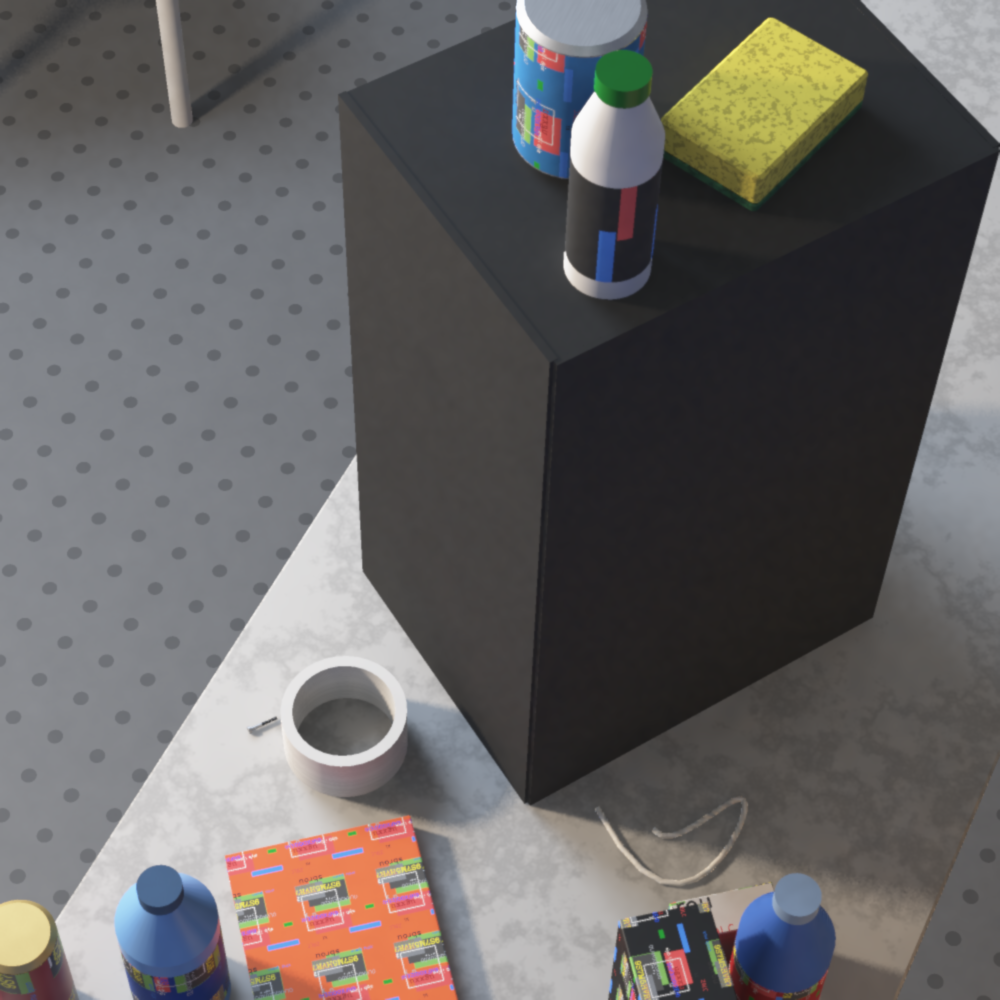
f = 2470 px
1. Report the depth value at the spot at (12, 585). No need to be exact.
290cm.
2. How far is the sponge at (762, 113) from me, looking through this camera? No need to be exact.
145cm.
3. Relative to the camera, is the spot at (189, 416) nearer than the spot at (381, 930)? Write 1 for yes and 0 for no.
0
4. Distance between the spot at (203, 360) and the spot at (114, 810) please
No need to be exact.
63cm.
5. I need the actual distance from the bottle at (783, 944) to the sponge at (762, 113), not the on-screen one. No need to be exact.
53cm.
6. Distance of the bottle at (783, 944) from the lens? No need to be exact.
158cm.
